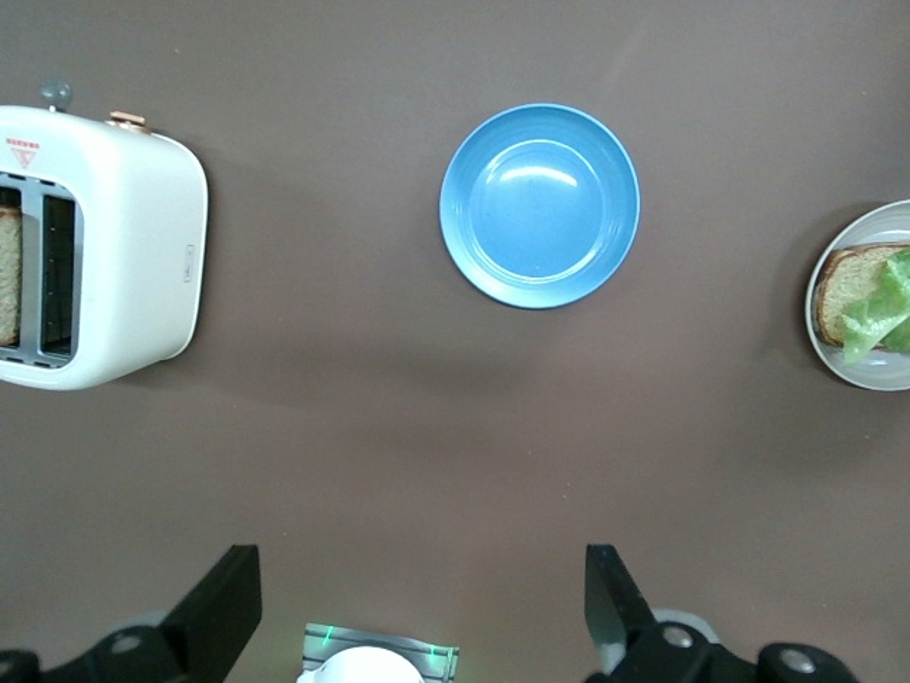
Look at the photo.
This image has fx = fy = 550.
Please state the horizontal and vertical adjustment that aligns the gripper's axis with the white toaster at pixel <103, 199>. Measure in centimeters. 26.7cm to the left and 15.4cm up
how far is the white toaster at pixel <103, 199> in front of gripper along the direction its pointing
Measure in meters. 0.274m
